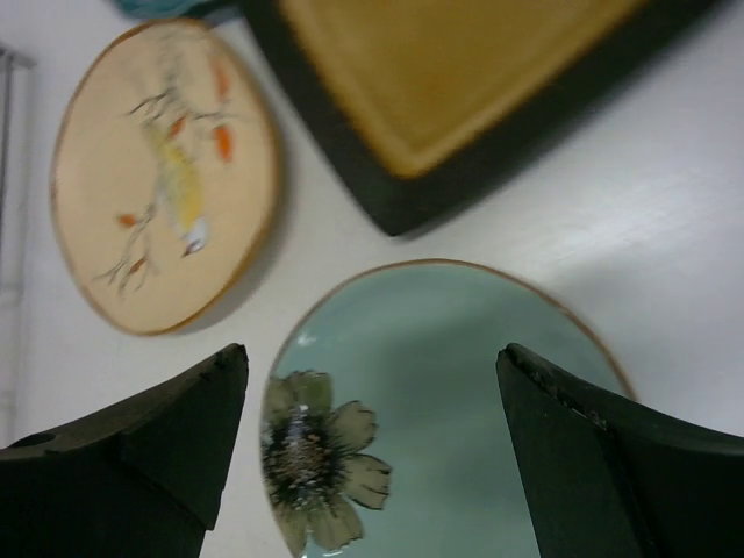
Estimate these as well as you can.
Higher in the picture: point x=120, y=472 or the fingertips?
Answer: the fingertips
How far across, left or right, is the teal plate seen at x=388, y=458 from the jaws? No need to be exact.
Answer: 8 millimeters to the right
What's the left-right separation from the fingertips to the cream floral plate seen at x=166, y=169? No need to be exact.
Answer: 143 millimeters to the left
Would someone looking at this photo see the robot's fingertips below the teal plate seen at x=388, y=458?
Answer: no
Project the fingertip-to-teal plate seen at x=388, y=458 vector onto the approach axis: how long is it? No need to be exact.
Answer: 13 millimeters
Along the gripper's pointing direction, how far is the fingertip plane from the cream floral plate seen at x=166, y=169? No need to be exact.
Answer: 188 millimeters
